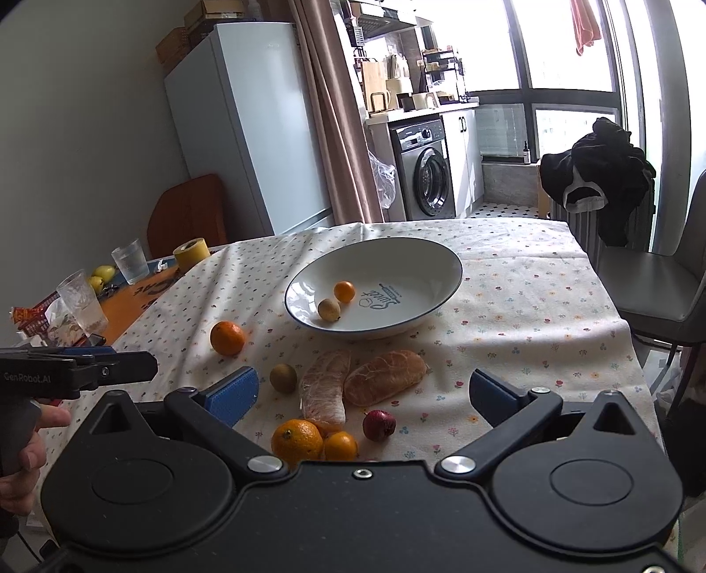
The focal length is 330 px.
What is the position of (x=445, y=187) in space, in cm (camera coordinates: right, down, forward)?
(56.4, -69.5, 211.4)

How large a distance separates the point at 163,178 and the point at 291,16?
92.5cm

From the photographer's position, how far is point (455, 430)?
0.749 feet

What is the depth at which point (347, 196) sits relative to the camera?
54.55 inches

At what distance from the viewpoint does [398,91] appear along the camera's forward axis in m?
1.925

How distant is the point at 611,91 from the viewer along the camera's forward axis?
1.590m

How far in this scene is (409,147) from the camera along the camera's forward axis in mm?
1721

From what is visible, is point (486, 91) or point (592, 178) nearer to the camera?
point (592, 178)

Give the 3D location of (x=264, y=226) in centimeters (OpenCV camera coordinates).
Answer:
(-36.8, -23.9, 118.5)

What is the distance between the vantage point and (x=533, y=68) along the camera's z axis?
191.8 cm

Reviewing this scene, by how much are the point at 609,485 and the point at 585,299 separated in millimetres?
342

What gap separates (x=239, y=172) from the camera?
1.108m

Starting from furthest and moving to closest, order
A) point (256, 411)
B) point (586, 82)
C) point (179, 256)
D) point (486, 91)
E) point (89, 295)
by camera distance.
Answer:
point (486, 91)
point (586, 82)
point (179, 256)
point (89, 295)
point (256, 411)

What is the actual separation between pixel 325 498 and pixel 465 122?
2.734 m

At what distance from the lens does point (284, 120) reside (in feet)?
3.681

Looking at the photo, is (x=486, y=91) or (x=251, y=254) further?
(x=486, y=91)

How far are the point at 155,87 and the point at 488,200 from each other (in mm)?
2682
